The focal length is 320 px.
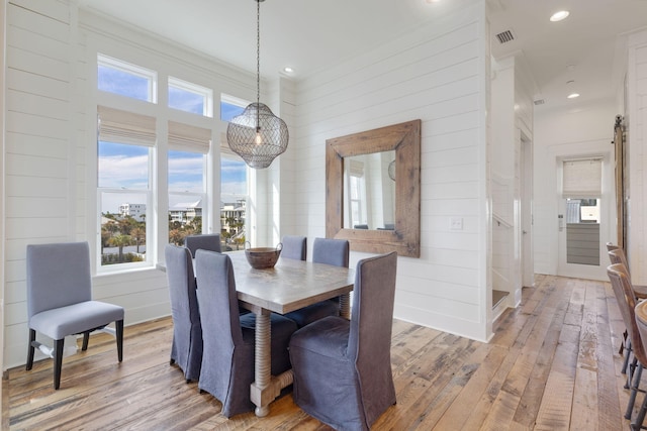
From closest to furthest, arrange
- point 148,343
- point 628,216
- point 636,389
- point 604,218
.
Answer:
1. point 636,389
2. point 148,343
3. point 628,216
4. point 604,218

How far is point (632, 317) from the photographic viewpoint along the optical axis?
6.11 ft

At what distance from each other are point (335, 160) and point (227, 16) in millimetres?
2049

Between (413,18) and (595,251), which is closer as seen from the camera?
(413,18)

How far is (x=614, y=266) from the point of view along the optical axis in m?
2.14

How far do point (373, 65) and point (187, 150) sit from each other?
8.43 feet

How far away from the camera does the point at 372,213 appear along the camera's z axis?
13.1 ft

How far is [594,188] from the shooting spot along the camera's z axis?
5684 mm

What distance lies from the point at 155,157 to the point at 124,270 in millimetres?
1314

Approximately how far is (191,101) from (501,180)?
13.8 feet

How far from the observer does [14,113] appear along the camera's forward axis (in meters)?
2.64

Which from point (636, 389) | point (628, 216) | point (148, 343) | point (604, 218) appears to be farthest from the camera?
point (604, 218)

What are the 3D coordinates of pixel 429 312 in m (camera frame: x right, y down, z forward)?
(1.17, 1.07, 3.53)

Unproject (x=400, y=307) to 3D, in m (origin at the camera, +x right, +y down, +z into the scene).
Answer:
(0.91, 1.09, 3.78)

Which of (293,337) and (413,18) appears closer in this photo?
(293,337)

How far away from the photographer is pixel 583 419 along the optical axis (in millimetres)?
2008

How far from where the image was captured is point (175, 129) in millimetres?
3896

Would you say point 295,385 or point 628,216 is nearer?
point 295,385

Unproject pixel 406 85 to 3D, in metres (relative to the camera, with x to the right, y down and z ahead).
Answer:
(0.96, -1.50, 3.67)

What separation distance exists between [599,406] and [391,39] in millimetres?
3848

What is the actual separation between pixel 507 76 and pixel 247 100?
3535 mm

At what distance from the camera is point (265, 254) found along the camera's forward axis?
2729 millimetres

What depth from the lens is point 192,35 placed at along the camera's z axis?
3.68m
